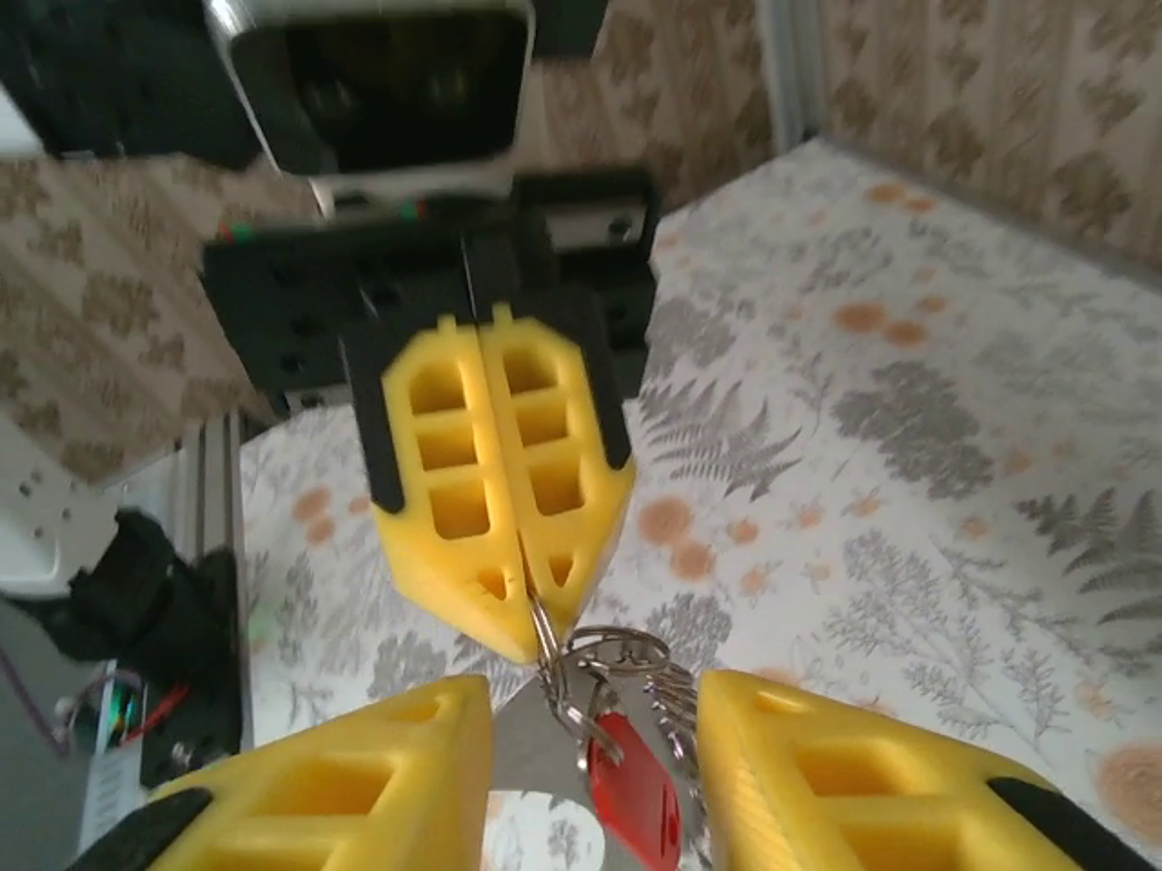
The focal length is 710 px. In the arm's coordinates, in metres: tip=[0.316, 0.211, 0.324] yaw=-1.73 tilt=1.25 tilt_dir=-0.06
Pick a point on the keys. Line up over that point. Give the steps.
Keys: pixel (636, 790)
Spot straight below the gripper: (690, 848)
Offset right in the picture ≈ -0.007 m
Offset up in the picture ≈ 0.008 m
Picture right, in the arm's axes = (cos(yaw), sin(yaw)) = (cos(-1.73), sin(-1.73)) = (-0.159, -0.987)
Picture up, in the arm's axes = (-sin(yaw), cos(yaw)) = (0.987, -0.159)
Move = offset right * picture right + offset up * picture up = -0.007 * (-0.159, -0.987) + 0.008 * (0.987, -0.159) = (0.009, 0.006) m
Goal = tip + move = (0.316, 0.211) + (0.009, 0.006) = (0.325, 0.217) m
Length of the move = sqrt(0.009^2 + 0.006^2) = 0.011 m
Lined up to begin with (within 0.02 m)? 0.011 < 0.02, so yes
